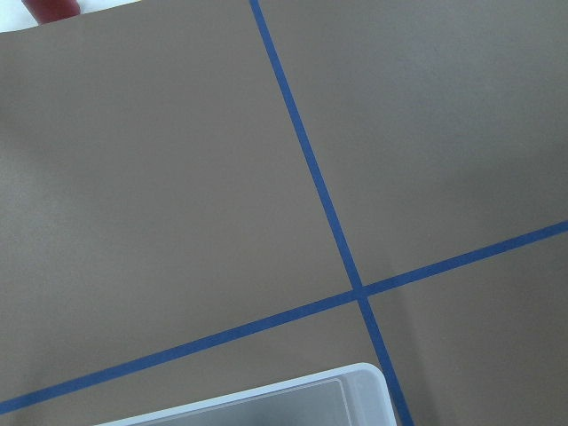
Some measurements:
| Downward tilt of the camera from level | 72° |
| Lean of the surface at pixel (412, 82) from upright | 90° |
